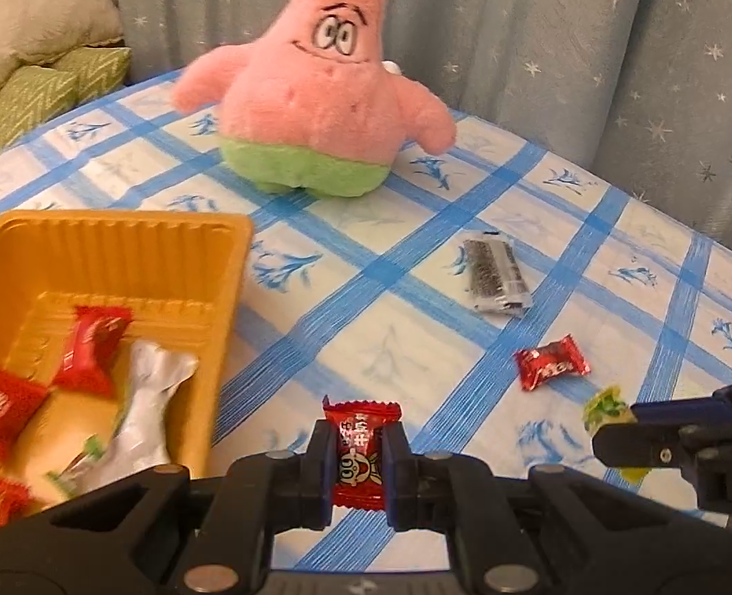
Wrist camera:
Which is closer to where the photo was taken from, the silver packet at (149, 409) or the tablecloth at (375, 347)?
It's the silver packet.
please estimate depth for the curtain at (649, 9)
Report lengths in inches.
Depth: 18.4 in.
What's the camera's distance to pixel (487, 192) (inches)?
Around 20.1 in.
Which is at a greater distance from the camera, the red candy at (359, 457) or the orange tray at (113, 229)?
The orange tray is deeper.
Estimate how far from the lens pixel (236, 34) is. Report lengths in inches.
34.0 in from the camera.
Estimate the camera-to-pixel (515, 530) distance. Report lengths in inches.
Depth: 2.9 in.
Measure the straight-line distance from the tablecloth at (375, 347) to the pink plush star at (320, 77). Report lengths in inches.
Straight line: 8.3 in.
